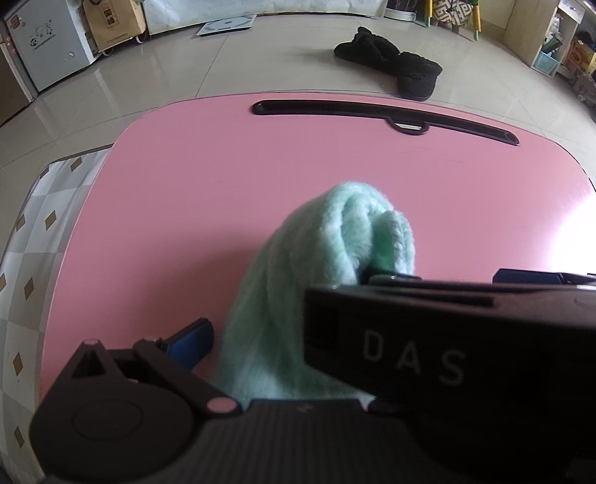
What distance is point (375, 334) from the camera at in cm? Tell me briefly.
Looks like 5.2 cm.
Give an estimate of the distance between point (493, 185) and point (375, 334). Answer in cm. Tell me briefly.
Somewhere around 22.5 cm.
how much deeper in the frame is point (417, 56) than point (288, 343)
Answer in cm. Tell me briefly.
Estimated 53.0 cm.
